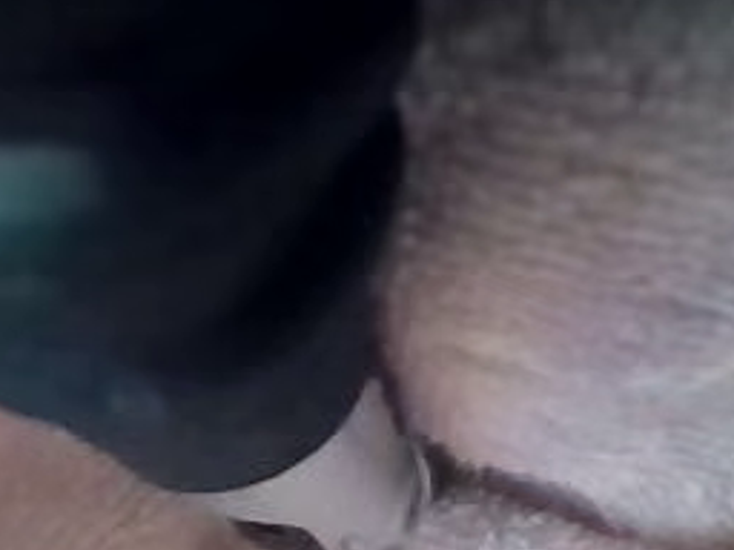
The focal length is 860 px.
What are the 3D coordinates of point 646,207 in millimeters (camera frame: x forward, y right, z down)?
(94, 30, -7)

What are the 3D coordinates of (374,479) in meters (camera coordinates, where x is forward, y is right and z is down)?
(0.083, 0.001, 0.020)

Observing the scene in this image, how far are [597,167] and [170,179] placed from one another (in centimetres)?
5.0

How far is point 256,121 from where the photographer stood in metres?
0.07

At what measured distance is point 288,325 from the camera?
0.233ft

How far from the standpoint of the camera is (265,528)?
81 millimetres

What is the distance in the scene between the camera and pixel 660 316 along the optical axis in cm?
9.1

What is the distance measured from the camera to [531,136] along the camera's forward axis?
0.10 m

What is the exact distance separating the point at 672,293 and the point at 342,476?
0.04 metres

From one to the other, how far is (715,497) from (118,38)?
7.1cm

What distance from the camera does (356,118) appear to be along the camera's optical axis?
0.08 m

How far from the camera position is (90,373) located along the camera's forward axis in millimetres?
67

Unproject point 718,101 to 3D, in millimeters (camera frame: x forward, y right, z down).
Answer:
(92, 37, -18)

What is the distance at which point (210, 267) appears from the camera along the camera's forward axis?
0.07 m

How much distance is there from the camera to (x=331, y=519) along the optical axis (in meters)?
0.08

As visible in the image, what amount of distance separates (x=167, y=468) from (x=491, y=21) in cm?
5.8
